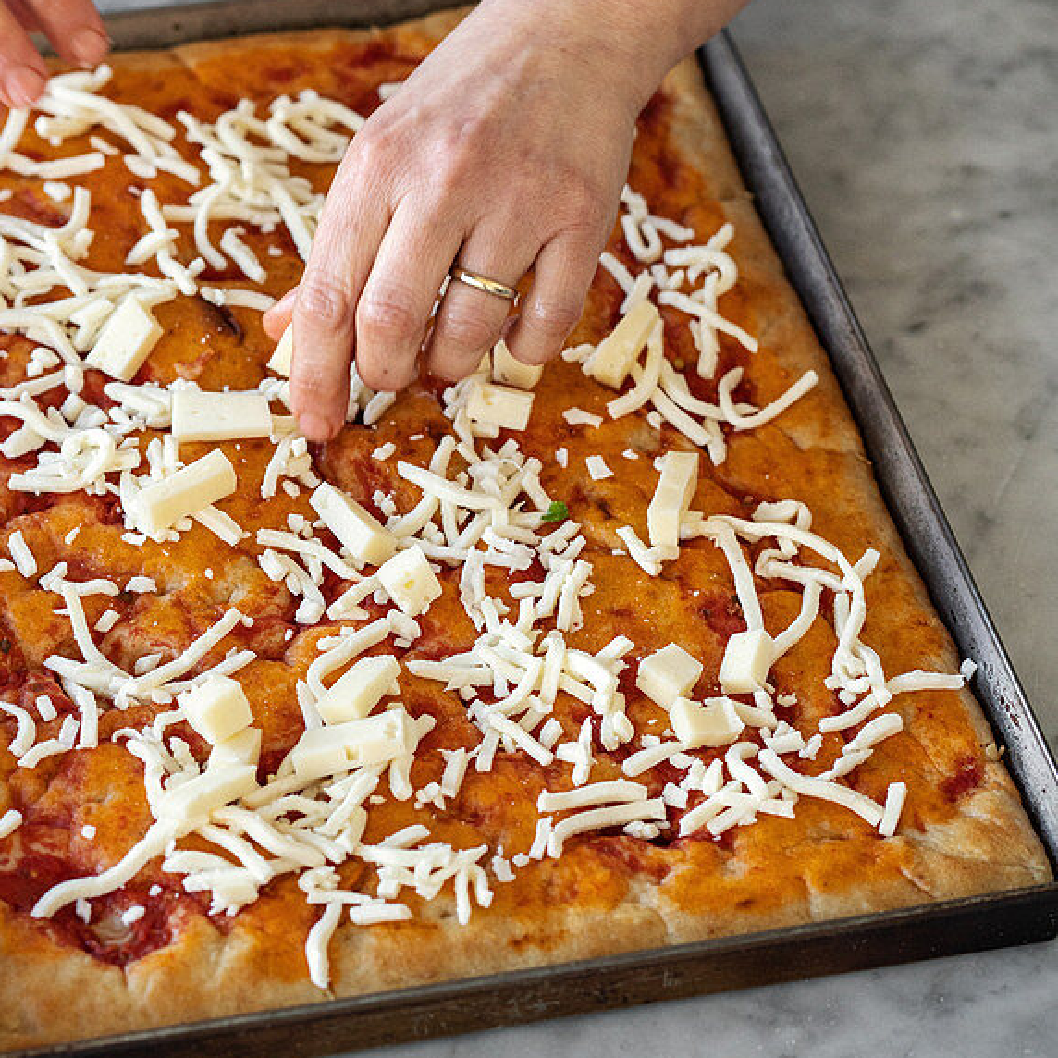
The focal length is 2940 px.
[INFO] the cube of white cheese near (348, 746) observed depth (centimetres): 89
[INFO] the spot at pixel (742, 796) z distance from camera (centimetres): 89
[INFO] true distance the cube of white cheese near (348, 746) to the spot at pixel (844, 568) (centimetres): 18
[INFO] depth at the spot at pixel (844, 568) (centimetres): 95
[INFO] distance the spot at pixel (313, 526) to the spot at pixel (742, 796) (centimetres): 17
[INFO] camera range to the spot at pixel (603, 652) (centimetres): 92
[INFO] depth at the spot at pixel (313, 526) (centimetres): 96
